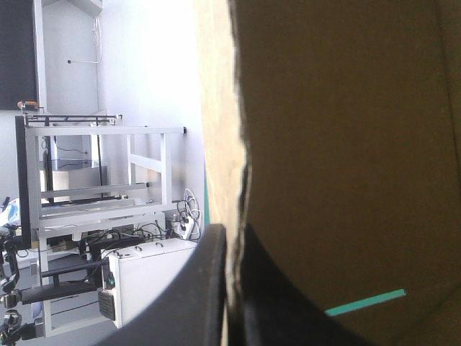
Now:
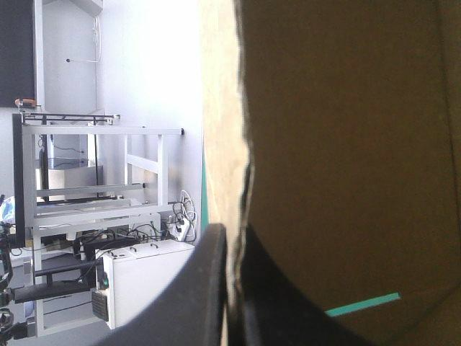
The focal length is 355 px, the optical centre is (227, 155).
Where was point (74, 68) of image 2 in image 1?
[75, 69]
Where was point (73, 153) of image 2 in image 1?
[76, 154]
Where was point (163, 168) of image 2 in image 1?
[166, 167]
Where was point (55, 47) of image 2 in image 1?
[56, 48]
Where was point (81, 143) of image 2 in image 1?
[84, 144]
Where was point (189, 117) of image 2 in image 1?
[191, 116]
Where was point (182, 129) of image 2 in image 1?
[184, 127]
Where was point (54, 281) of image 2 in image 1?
[60, 282]
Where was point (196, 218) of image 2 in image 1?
[200, 216]
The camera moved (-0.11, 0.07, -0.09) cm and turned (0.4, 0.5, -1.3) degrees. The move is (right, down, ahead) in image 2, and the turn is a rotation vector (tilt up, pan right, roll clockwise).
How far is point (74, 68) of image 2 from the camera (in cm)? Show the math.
In image 1: (75, 69)
Lens distortion: small
Corrected for the turn = (75, 69) rotated by (-0.4, -0.5, 1.3) degrees = (74, 68)
Disparity in x = 74 − 74 = 0 px, too small to triangulate
Estimated depth ≈ 468.2 cm
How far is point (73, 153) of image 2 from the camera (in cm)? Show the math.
In image 1: (76, 154)
Lens distortion: small
Corrected for the turn = (76, 154) rotated by (-0.4, -0.5, 1.3) degrees = (72, 153)
Disparity in x = 72 − 73 = -1 px, too small to triangulate
Estimated depth ≈ 457.6 cm
